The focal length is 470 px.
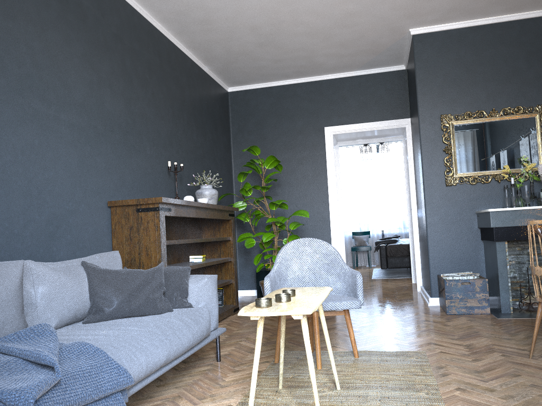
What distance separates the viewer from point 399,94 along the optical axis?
627 cm

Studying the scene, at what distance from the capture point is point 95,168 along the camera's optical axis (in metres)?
3.47

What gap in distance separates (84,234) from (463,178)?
12.4 ft

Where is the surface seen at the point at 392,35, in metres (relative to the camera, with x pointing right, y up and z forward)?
(1.36, 1.96, 5.25)

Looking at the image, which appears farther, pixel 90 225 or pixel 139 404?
pixel 90 225

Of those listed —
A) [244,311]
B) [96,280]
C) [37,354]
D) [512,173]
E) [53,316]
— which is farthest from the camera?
[512,173]

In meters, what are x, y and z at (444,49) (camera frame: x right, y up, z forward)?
(1.88, 1.73, 5.06)

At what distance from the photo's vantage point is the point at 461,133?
4.98 metres

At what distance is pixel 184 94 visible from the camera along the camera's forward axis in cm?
522

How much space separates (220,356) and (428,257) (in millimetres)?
2697

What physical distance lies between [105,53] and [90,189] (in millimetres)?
1126

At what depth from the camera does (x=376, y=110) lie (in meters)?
6.32

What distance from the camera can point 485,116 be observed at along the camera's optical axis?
4.92 m

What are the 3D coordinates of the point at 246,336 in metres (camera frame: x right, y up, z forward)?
(-0.21, -1.06, 3.96)

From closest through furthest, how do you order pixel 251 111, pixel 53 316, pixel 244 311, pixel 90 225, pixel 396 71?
pixel 244 311
pixel 53 316
pixel 90 225
pixel 396 71
pixel 251 111

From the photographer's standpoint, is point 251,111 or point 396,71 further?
point 251,111

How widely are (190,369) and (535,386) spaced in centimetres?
200

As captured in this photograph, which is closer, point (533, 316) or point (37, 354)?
point (37, 354)

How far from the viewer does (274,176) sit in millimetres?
6615

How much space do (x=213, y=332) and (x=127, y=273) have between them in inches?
29.1

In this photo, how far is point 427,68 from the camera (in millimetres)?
5097

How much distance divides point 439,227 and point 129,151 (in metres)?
3.24

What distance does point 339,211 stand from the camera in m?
7.29
